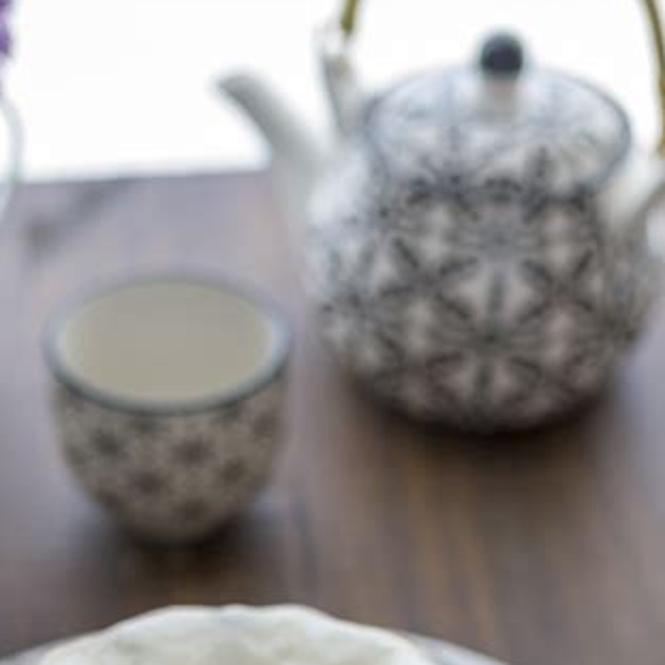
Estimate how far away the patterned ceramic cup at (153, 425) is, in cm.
97.5
